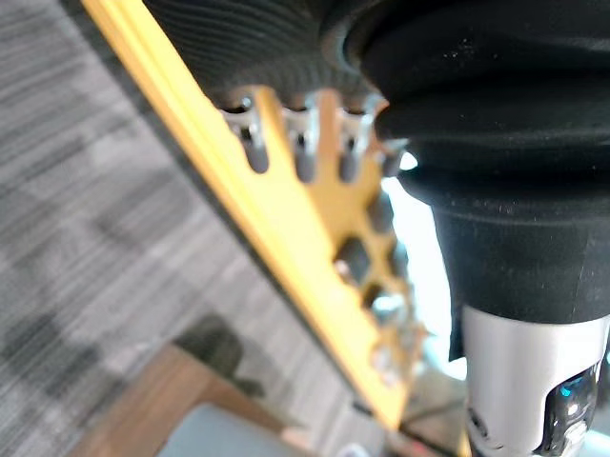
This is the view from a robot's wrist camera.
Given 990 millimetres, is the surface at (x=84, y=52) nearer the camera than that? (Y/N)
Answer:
Y
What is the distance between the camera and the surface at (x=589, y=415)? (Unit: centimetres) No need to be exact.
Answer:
Approximately 9 centimetres
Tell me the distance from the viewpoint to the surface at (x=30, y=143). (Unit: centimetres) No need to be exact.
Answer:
Approximately 41 centimetres
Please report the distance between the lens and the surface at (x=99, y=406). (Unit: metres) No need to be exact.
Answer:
Approximately 0.50 metres
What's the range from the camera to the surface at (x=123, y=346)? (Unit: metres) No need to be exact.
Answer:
Approximately 0.53 metres
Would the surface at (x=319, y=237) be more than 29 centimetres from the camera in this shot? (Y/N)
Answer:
Y
